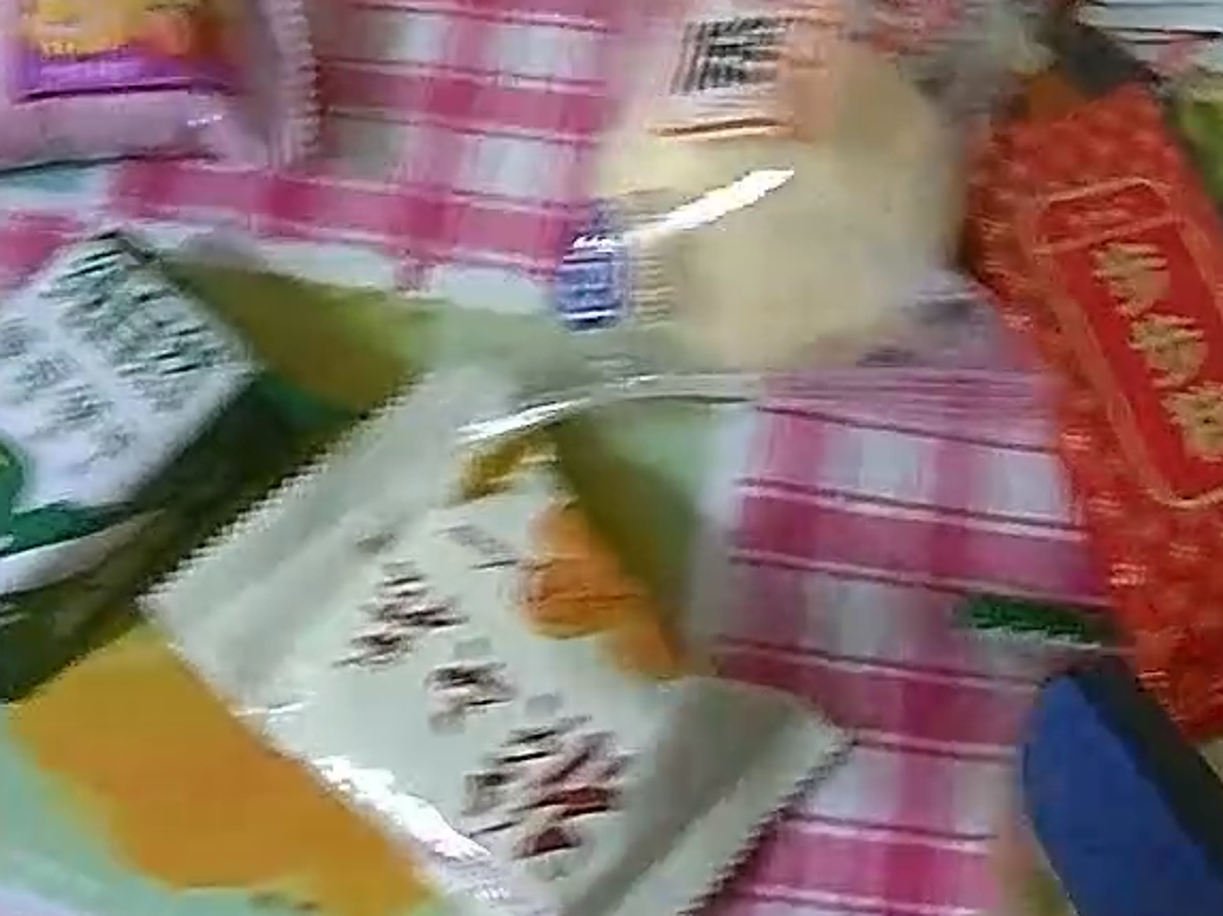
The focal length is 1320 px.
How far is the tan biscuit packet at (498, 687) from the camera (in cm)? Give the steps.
Actual size ≈ 5.2 cm
Endpoints: (362, 809), (629, 572)
Apparent size = sqrt((629 - 362)^2 + (809 - 572)^2) = 357 px
Distance = focal length * actual size / apparent size = 1320 * 5.2 / 357 = 19.2 cm
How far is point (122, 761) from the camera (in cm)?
19.9
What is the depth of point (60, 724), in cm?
20.2
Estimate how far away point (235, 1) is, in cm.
23.1
